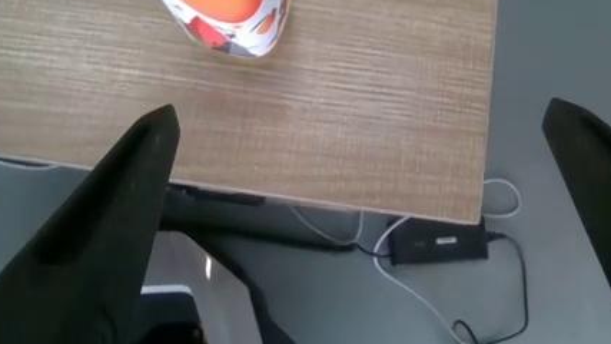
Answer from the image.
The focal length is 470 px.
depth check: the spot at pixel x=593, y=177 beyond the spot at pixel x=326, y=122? No.
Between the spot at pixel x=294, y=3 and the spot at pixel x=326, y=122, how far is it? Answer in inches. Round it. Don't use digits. Three inches.
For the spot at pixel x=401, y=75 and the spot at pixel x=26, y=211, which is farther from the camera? The spot at pixel x=26, y=211.
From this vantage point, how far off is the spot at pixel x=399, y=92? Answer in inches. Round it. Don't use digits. Twelve inches.
